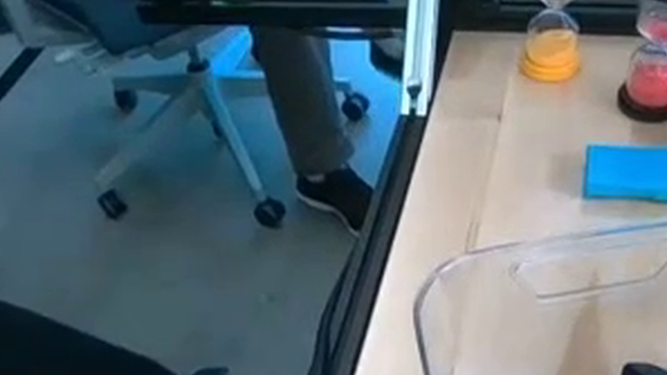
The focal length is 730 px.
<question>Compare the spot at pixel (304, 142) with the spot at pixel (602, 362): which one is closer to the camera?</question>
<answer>spot at pixel (602, 362)</answer>
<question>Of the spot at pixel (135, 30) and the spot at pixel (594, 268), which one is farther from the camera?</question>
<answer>spot at pixel (135, 30)</answer>
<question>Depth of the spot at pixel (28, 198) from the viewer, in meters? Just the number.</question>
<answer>1.9</answer>
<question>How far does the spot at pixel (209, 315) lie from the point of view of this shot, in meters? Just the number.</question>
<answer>1.5</answer>
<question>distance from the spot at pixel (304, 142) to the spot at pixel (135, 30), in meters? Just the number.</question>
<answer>0.4</answer>
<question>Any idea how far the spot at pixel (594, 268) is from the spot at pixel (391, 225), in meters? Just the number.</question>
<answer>0.2</answer>
